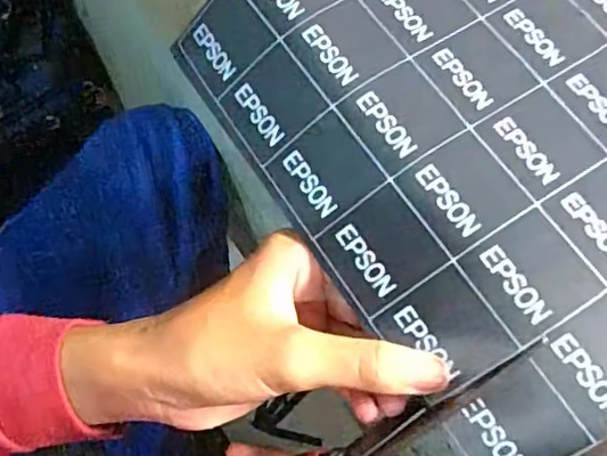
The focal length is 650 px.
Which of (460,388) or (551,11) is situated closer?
(460,388)

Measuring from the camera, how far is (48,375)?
0.269 meters

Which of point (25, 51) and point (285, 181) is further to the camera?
point (25, 51)

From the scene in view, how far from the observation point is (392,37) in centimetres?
28.5

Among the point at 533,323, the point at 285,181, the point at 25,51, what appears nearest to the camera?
the point at 533,323

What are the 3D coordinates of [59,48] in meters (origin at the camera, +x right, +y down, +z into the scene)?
(-0.296, -0.218, 0.760)

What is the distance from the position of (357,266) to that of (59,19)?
0.638 meters

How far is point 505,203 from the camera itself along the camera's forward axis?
260 mm

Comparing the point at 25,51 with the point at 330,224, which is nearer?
the point at 330,224

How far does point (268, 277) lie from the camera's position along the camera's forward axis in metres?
0.266

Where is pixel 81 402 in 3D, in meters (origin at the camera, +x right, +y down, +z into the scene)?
(-0.097, 0.076, 0.274)

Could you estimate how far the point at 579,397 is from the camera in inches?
9.49

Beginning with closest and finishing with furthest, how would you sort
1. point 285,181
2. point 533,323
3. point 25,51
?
point 533,323, point 285,181, point 25,51

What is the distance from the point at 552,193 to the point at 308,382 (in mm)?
121

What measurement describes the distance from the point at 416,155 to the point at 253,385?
0.112m

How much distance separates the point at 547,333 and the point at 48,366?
20.0 centimetres

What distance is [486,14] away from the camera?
0.294 metres

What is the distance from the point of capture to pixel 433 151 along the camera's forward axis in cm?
26.7

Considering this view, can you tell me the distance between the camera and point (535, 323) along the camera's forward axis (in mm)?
247

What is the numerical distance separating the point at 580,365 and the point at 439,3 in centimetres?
16.2

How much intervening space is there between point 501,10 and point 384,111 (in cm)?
7.5

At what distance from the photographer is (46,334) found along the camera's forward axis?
0.913 feet

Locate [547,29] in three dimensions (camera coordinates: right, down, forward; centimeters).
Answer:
(10.5, -8.7, 29.3)
